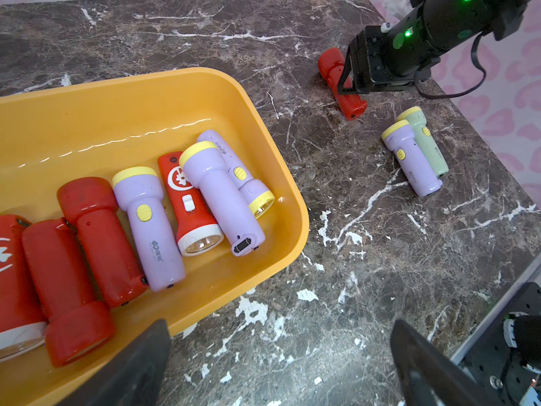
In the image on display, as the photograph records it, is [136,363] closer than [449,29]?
Yes

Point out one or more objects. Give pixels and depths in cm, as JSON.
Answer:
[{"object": "pale green flashlight", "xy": [425, 143], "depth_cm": 36.3}, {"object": "lilac flashlight", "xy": [409, 161], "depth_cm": 35.5}, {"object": "yellow storage box", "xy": [102, 84], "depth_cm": 24.4}]

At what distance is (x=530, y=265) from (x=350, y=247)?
0.334 metres

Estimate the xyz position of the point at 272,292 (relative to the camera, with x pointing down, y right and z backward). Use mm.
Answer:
(100, 3, -273)

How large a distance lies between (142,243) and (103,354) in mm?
92

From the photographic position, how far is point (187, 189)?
0.258 metres

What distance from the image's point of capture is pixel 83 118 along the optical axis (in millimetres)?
260

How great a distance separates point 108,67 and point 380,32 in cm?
38.1

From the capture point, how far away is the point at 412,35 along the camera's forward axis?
0.792 feet

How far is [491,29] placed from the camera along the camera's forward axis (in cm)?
19.9

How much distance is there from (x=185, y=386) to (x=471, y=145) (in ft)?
1.986

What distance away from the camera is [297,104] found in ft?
1.280

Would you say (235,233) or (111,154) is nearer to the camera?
(235,233)

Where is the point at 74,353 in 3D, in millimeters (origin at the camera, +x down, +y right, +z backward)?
(113, -156, -188)

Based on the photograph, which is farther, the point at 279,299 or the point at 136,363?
the point at 279,299

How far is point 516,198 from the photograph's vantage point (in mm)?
417

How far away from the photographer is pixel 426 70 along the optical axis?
0.905 ft

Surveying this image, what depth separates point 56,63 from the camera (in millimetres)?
327
